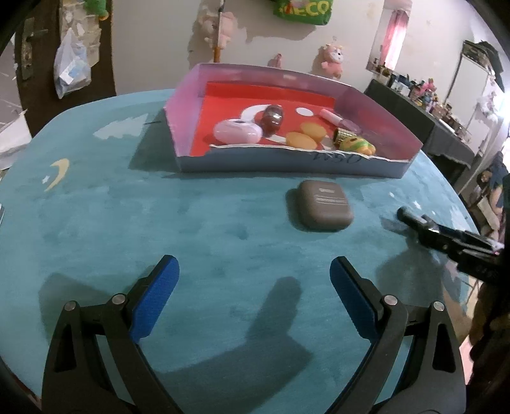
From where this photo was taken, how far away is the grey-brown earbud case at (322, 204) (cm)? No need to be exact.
roughly 16 cm

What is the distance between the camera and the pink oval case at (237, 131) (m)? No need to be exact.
roughly 0.19 m

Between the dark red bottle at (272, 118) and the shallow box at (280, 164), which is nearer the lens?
the shallow box

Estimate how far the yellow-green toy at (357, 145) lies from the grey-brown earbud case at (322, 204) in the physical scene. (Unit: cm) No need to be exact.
roughly 11 cm

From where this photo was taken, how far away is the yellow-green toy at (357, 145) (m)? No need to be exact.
roughly 0.20 m

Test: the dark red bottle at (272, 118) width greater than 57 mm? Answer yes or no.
no

